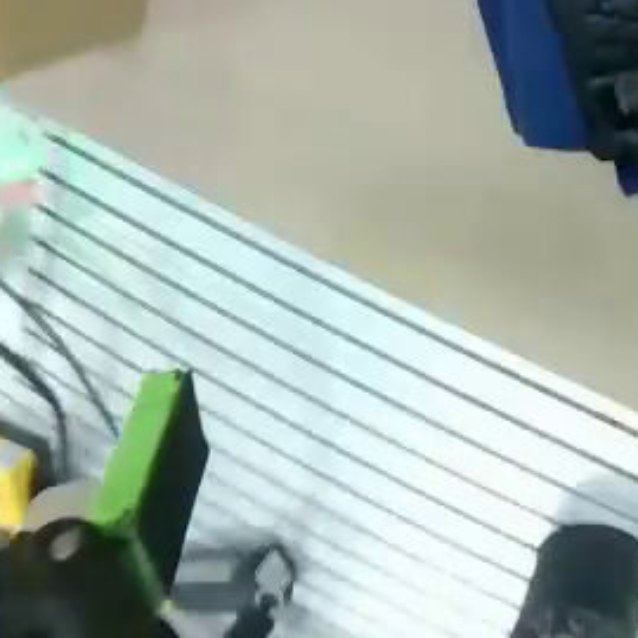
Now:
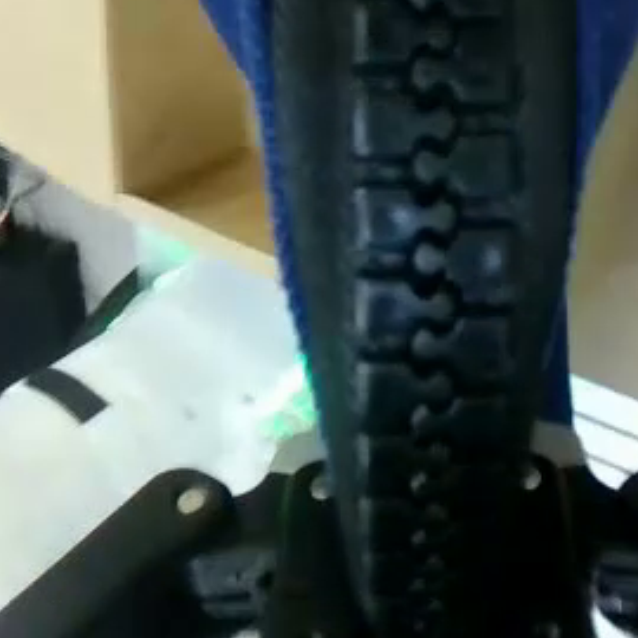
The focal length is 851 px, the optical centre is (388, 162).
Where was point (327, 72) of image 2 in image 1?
moved
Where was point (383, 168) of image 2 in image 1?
moved
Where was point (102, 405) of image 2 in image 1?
out of view
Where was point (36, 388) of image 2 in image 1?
out of view
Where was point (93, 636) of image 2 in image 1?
on the gripper
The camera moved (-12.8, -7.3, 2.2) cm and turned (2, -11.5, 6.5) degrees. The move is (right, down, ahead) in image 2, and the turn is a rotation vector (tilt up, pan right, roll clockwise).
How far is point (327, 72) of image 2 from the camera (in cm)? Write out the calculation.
In image 1: it moved, so can't triangulate
Depth ≈ 7.9 cm
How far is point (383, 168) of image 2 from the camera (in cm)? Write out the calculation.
In image 1: it moved, so can't triangulate
Depth ≈ 7.9 cm
